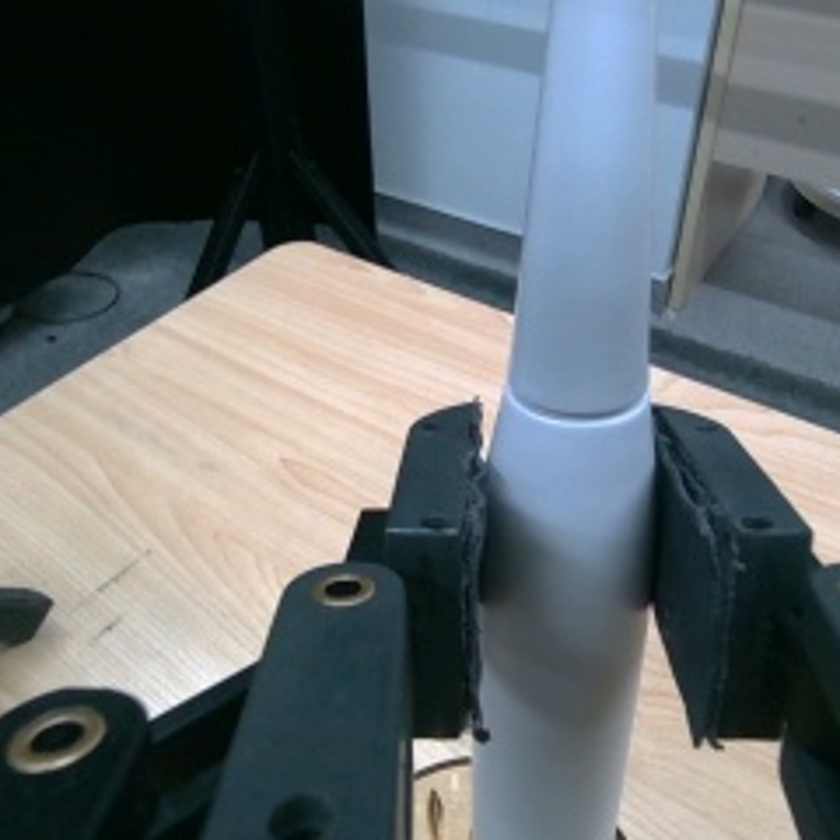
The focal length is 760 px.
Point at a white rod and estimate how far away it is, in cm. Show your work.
Location: (565, 572)
Edges: (498, 416), (648, 423)
Apparent size = √((648 - 498)² + (423 - 416)²) = 150 px
Actual size ≈ 1.8 cm
Depth = focal length · actual size / apparent size = 760 · 1.8 / 150 = 9.1 cm
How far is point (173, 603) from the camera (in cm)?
34.3
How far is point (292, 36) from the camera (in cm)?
130.9
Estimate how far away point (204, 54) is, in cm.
154.4
